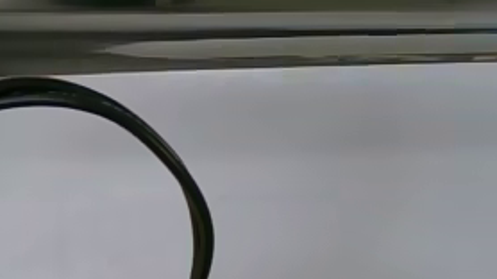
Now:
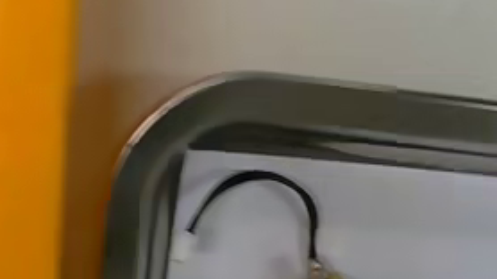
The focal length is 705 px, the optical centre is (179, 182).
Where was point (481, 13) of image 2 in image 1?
out of view
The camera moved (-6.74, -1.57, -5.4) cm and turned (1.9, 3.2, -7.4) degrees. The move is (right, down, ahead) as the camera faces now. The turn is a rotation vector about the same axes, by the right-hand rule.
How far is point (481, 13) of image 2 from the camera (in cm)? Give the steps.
Match in image 1: out of view, so can't triangulate
Estimated depth ≈ 21.4 cm
